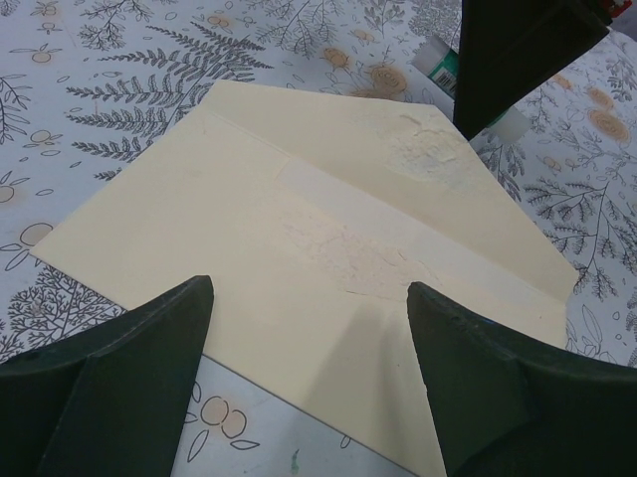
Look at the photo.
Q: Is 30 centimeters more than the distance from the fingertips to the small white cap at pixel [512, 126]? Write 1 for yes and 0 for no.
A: 1
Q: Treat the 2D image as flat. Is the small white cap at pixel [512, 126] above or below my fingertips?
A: The small white cap at pixel [512, 126] appears above the fingertips in the 2D image.
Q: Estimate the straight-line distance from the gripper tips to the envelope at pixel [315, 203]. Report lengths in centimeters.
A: About 5.5 centimeters from the envelope at pixel [315, 203].
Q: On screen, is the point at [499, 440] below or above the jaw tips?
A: In the image, the point at [499, 440] is below the jaw tips.
